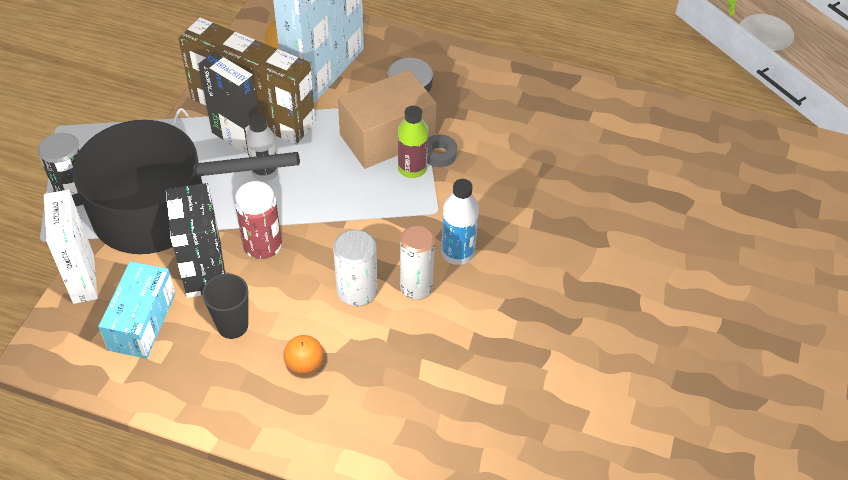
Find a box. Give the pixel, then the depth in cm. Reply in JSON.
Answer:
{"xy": [382, 116], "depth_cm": 182.7}

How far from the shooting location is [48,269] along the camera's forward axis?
2614 mm

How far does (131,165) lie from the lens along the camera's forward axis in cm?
185.5

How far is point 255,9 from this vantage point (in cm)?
213.8

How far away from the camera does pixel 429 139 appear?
190.3 centimetres

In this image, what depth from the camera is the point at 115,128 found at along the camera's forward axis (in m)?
1.780

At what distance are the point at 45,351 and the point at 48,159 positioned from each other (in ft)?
1.028

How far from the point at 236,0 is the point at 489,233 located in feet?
5.741

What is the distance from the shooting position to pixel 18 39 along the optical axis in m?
3.116

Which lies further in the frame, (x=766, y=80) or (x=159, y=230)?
(x=766, y=80)

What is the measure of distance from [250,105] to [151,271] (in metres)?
0.349

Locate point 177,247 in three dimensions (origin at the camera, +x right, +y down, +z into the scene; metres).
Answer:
(-0.372, 0.011, 1.603)

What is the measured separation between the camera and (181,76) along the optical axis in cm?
303.6

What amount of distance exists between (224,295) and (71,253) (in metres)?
0.236

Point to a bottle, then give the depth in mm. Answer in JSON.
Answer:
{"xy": [412, 143], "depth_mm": 1800}

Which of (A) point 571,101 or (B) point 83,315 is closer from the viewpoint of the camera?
(B) point 83,315

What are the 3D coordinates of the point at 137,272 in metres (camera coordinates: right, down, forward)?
(-0.445, 0.051, 1.651)

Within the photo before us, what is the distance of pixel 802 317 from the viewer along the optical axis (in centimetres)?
171.0
